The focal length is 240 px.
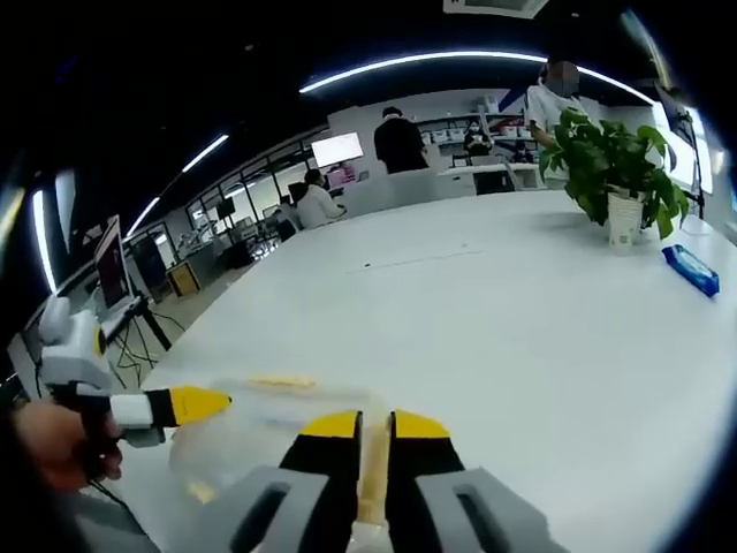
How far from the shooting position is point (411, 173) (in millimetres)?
996

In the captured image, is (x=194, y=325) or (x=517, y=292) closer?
(x=517, y=292)

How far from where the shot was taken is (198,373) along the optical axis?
33.2 cm

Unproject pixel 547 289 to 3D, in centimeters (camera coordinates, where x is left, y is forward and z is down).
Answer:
(-24.9, 27.4, -0.8)

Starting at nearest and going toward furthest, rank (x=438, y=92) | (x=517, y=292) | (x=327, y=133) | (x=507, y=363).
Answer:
(x=507, y=363)
(x=517, y=292)
(x=438, y=92)
(x=327, y=133)

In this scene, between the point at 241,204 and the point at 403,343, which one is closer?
the point at 403,343

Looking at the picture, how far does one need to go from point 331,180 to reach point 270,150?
10.095 feet

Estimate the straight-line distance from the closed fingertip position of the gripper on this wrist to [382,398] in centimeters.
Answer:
10.2

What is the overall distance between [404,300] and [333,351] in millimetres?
133

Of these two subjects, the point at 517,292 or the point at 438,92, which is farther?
the point at 438,92

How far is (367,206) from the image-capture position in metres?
1.074

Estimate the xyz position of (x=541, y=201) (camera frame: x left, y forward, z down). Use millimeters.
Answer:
(-625, 670, -343)

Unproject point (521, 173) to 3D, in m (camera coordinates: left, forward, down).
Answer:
(-1.823, 2.235, -1.472)

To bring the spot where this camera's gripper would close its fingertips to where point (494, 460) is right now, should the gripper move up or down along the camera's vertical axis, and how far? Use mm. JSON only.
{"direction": "down", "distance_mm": 68}

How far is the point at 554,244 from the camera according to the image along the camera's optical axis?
0.375 metres

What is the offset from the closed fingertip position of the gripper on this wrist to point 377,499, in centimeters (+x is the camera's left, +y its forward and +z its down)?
(0.6, 0.3, 9.4)

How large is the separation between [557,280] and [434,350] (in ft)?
0.748

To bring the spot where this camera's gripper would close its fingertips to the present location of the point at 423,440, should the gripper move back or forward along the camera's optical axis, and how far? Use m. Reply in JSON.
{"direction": "back", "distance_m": 0.042}

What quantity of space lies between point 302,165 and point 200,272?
3119 mm

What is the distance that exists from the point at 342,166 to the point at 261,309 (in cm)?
287.8

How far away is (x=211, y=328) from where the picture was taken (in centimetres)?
47.7

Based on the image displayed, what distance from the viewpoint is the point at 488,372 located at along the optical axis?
20.5 centimetres

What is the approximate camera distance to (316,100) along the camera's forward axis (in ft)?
11.064

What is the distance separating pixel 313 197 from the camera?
89.63 inches

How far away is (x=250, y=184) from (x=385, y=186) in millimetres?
5037

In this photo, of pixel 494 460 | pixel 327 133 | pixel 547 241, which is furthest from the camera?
pixel 327 133

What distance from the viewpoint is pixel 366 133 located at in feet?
13.212
